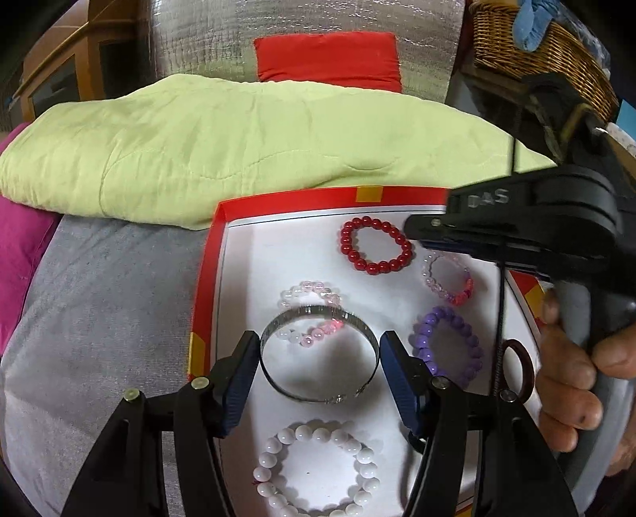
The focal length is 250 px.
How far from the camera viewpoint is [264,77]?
50.9cm

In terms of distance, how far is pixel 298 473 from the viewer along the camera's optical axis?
0.099 meters

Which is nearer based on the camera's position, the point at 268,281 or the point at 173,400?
the point at 173,400

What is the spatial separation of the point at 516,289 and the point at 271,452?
0.237m

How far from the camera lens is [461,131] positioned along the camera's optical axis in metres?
0.247

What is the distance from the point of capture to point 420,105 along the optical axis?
0.865 ft

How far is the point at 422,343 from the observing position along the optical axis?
143 millimetres

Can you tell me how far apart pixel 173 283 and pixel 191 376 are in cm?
10.0

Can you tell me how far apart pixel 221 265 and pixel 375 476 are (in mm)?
182

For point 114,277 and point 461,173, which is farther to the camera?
point 461,173

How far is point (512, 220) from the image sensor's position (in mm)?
71

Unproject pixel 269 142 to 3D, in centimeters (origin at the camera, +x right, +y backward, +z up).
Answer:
(-4.5, -20.3, 12.2)

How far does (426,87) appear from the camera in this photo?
57.0 centimetres

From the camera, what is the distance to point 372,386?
0.132 metres

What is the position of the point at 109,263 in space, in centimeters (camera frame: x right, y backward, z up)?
(-21.5, -18.4, 0.9)

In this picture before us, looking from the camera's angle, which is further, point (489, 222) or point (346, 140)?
point (346, 140)

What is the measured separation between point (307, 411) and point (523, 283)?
211 mm
